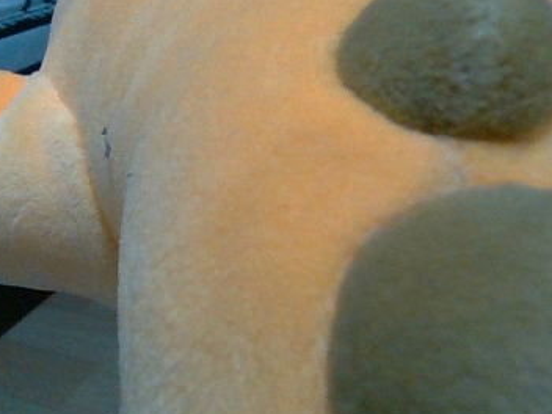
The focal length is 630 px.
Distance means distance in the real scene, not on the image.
Measure pixel (29, 91) to pixel (206, 372), straight line. About 76 millimeters
Depth estimate for pixel (206, 372), please. About 62 millimeters
What's the camera's distance to pixel (276, 18)? About 75 millimeters
Please tell me the depth of pixel (413, 141) as seen from the camera. About 64 millimeters
Please report the distance between the lens and pixel (359, 113). About 66 millimeters
What distance is pixel (262, 162) from the camera at? About 65 millimeters
